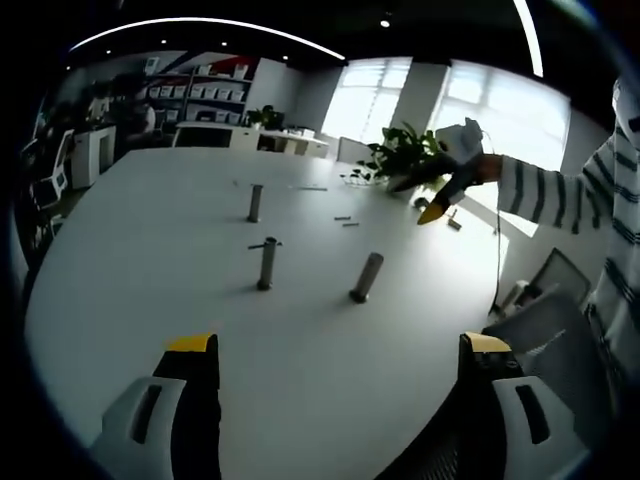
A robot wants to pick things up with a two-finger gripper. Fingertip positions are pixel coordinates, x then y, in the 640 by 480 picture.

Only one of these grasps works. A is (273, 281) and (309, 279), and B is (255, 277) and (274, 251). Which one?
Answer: B

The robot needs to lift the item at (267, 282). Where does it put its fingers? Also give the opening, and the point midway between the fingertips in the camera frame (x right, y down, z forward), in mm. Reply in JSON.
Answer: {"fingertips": [[252, 278], [277, 251]], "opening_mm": 60, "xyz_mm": [-75, 21, 224]}

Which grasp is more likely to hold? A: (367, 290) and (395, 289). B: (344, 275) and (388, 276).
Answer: B

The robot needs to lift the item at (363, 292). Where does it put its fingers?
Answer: [[353, 269], [381, 283]]

